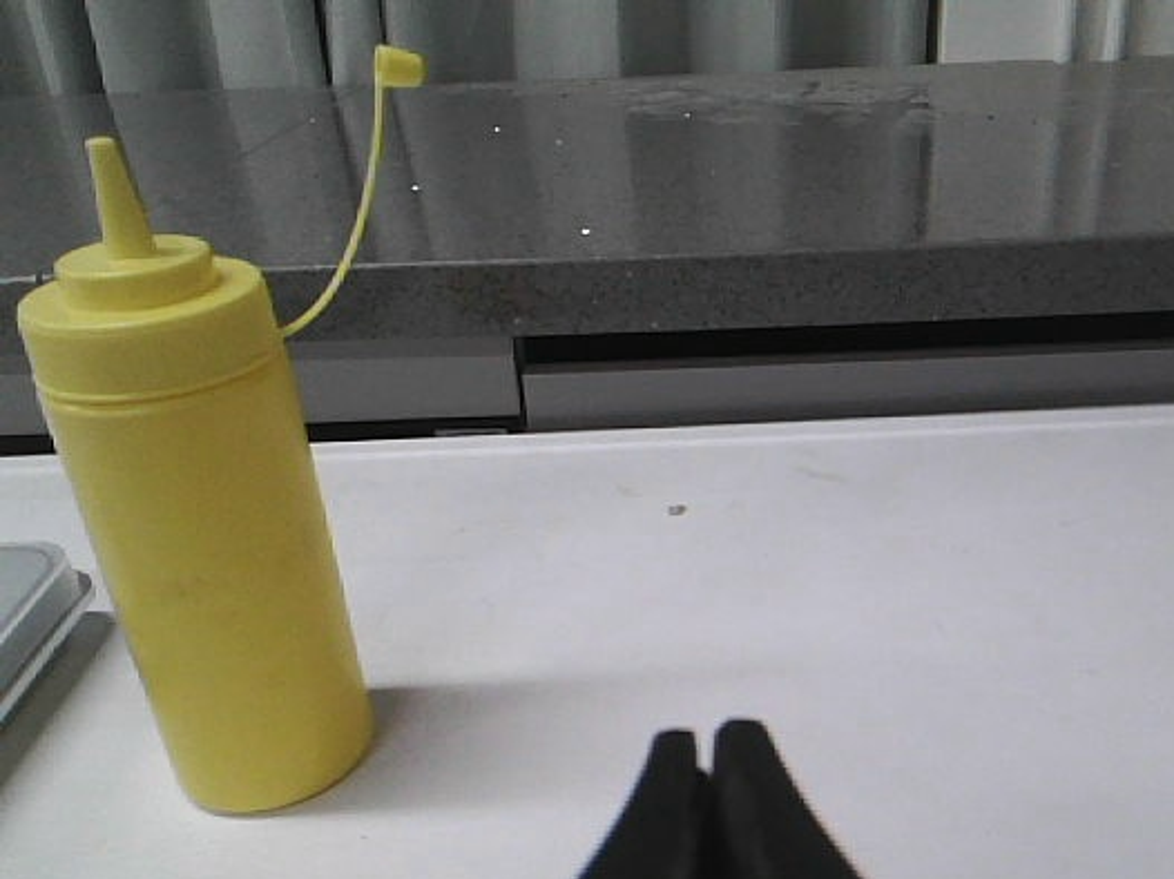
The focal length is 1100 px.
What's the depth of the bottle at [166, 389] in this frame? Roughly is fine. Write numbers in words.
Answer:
eleven inches
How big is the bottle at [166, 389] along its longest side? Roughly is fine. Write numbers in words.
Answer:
eight inches
